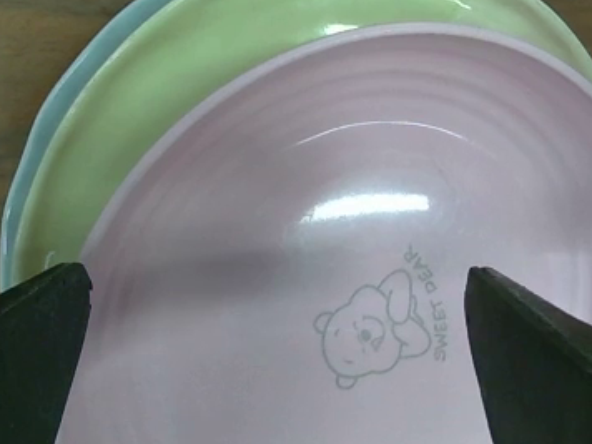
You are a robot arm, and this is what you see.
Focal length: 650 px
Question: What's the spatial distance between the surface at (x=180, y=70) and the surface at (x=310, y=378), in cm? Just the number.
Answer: 10.4

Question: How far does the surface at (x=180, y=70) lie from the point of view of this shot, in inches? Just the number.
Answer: 6.9

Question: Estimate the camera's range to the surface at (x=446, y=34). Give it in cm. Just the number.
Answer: 16.6

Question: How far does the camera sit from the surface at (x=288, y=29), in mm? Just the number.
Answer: 181

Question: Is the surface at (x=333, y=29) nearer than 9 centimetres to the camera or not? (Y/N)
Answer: N

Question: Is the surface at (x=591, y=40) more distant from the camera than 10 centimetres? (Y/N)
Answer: Y

